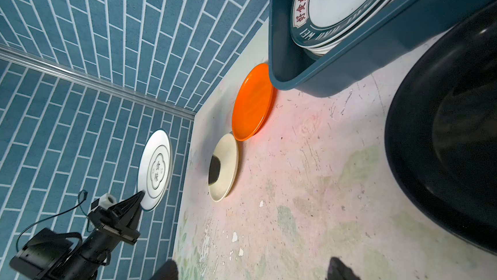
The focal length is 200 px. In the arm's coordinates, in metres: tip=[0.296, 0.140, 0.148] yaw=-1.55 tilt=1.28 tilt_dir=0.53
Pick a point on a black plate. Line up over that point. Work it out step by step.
Black plate: at (462, 140)
Going straight down, the gripper lands at: (390, 270)
Error right in the picture ≈ 0.075 m
Error up in the picture ≈ 0.070 m
Picture right, in the arm's axes = (cos(yaw), sin(yaw)) = (cos(-1.55), sin(-1.55)) = (0.021, -1.000)
Picture up, in the arm's axes = (-sin(yaw), cos(yaw)) = (1.000, 0.021)
Move = error right × picture right + error up × picture up = 0.075 × (0.021, -1.000) + 0.070 × (1.000, 0.021) = (0.072, -0.074) m
Target = tip + move = (0.296, 0.140) + (0.072, -0.074) = (0.368, 0.066) m
Distance to move = √(0.072² + (-0.074)²) = 0.103 m
Lined up before the move (within 0.02 m)? 0.103 ≥ 0.02, so no
